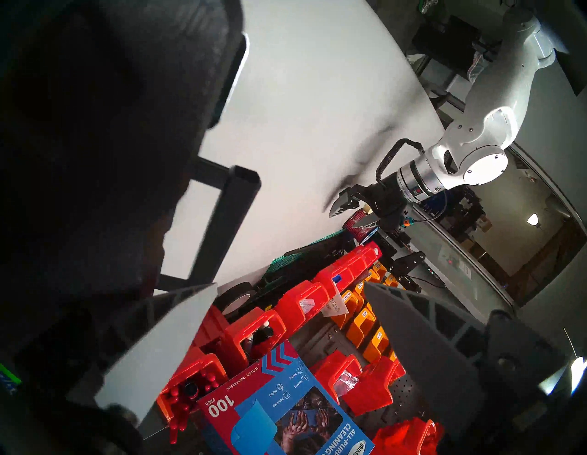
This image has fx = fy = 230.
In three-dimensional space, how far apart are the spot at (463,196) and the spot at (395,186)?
Around 172 inches
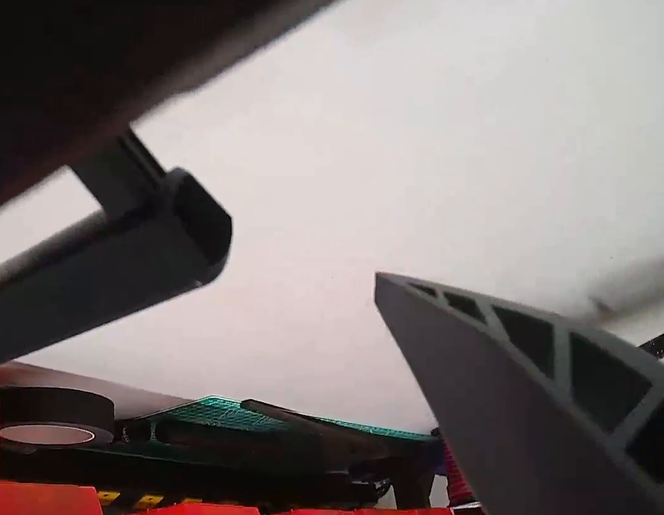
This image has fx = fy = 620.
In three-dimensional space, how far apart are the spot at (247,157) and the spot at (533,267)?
Around 8 inches
